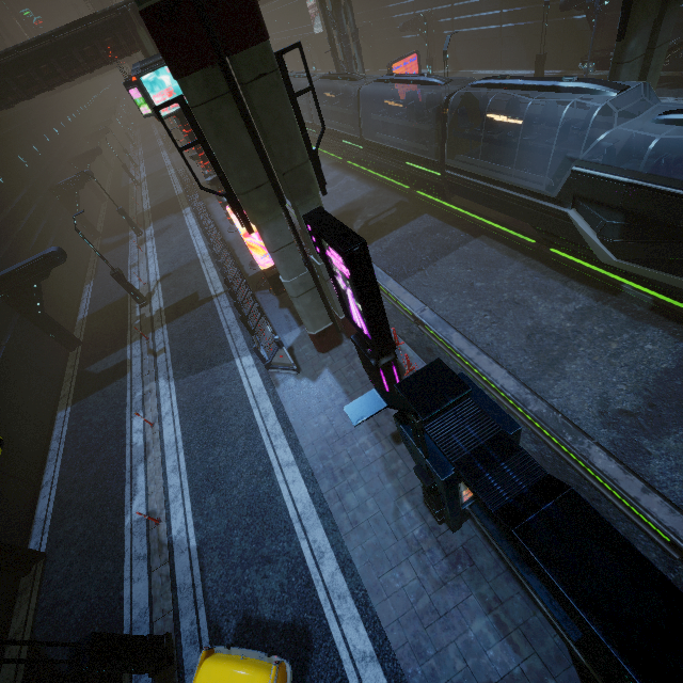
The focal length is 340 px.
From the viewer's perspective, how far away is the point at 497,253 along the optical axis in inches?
634

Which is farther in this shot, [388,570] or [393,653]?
[388,570]

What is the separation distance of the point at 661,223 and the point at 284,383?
12.8 meters

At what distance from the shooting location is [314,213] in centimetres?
808

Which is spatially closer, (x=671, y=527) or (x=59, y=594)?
(x=671, y=527)

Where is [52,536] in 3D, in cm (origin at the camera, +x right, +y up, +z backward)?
(-970, -655, -1148)

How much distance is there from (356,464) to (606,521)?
6.43 metres

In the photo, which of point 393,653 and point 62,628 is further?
point 62,628

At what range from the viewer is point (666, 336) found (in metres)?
11.1

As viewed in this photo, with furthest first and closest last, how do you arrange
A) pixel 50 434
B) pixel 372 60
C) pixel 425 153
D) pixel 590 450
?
pixel 372 60, pixel 425 153, pixel 50 434, pixel 590 450

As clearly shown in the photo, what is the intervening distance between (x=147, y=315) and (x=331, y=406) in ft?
45.2

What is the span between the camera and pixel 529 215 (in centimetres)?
1372

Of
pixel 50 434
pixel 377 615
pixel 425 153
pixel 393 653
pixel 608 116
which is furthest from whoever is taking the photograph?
pixel 425 153

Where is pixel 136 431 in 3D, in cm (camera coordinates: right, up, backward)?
(-820, -360, -1362)

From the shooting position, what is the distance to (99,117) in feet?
233

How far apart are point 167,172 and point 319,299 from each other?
40.8 metres

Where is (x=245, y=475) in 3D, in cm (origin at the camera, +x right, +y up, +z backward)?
(-305, -427, -1090)

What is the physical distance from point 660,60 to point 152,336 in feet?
80.0

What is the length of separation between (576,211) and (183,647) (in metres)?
17.4

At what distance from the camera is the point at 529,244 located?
15.6 meters

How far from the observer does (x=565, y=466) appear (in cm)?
938

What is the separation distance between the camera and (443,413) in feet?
21.5

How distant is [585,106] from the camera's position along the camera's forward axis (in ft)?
69.5
